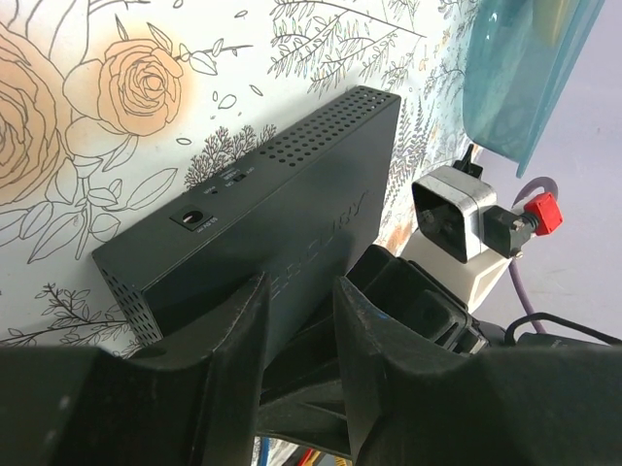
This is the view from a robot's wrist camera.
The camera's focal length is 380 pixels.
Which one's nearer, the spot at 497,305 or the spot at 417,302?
the spot at 417,302
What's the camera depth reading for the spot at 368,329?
8.9 cm
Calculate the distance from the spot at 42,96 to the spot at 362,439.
10.0 cm
